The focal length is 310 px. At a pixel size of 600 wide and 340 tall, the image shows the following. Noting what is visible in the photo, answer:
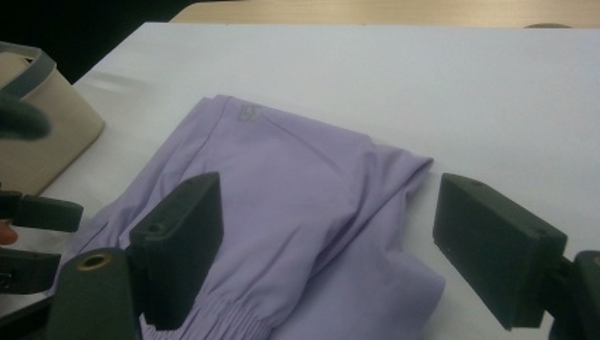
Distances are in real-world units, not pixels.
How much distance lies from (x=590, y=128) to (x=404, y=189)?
11.8 cm

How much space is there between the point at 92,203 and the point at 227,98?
0.15 m

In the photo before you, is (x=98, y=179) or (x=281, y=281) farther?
(x=98, y=179)

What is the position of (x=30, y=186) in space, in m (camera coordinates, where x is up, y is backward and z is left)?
(-0.016, -0.301, 0.265)

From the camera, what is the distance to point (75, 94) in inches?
12.53

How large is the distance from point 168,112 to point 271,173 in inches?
6.79

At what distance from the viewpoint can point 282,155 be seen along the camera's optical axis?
22.7 cm

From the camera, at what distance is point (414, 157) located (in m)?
0.18

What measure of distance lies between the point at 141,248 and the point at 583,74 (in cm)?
27.4

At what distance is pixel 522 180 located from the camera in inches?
6.84

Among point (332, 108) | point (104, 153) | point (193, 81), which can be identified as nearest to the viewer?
point (332, 108)

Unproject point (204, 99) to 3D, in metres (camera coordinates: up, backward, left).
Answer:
(0.067, -0.293, 0.090)

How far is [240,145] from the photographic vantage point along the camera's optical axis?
0.825 feet

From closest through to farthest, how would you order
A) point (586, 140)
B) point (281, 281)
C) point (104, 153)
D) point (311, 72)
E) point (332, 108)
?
point (281, 281) < point (586, 140) < point (332, 108) < point (311, 72) < point (104, 153)

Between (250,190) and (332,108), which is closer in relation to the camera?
(250,190)

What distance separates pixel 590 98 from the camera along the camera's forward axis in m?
0.19

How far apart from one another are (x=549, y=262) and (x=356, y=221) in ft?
0.34

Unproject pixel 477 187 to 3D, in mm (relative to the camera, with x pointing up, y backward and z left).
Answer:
(-5, -85, -49)

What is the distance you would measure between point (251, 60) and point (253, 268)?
0.829 feet

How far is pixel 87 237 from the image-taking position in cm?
24.1

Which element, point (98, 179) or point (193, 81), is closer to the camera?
point (98, 179)

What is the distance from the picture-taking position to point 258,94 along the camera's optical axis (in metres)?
0.30

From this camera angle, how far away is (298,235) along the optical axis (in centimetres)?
15.9
